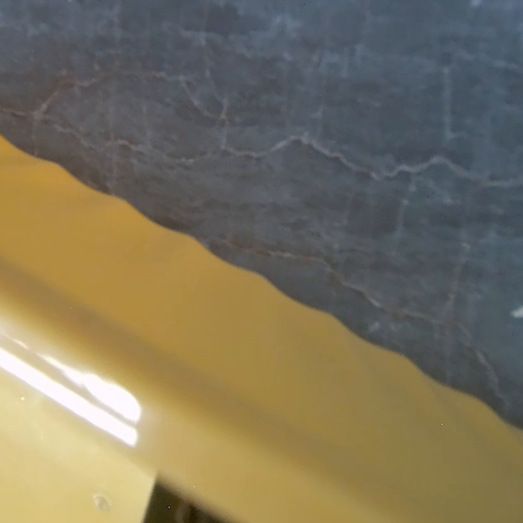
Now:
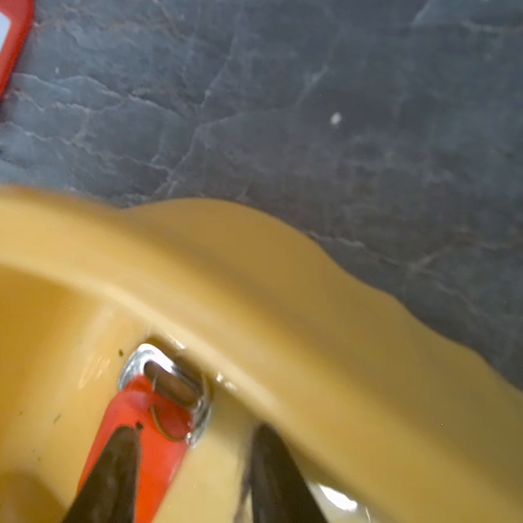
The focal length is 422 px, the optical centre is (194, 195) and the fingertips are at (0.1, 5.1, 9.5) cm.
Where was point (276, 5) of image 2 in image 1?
out of view
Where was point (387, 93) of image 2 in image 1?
out of view
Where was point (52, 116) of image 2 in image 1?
out of view
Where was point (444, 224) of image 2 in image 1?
[49, 71]
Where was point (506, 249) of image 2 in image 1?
[95, 84]
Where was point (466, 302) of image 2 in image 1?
[78, 138]
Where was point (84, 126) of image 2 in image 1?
out of view
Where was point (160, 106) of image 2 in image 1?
out of view
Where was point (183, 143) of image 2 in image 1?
out of view
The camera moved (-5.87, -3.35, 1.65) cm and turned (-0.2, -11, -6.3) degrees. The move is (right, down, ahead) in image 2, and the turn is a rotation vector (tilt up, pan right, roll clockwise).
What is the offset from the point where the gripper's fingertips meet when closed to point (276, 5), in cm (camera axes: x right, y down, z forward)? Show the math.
In image 1: out of view, so can't triangulate
Estimated depth ≈ 8.7 cm
Right of the camera ≈ 1.7 cm
Down from the camera ≈ -3.6 cm
From the fingertips = (right, down, depth) − fingertips = (1.7, -3.6, 8.7) − (0.1, 5.1, 9.5) = (1.6, -8.7, -0.8) cm
Between the fingers? no
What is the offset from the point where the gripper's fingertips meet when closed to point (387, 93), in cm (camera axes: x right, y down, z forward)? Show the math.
In image 1: out of view, so can't triangulate
Estimated depth ≈ 8.1 cm
Right of the camera ≈ 3.7 cm
Down from the camera ≈ -1.8 cm
From the fingertips = (right, down, depth) − fingertips = (3.7, -1.8, 8.1) − (0.1, 5.1, 9.5) = (3.6, -6.9, -1.4) cm
Between the fingers? no
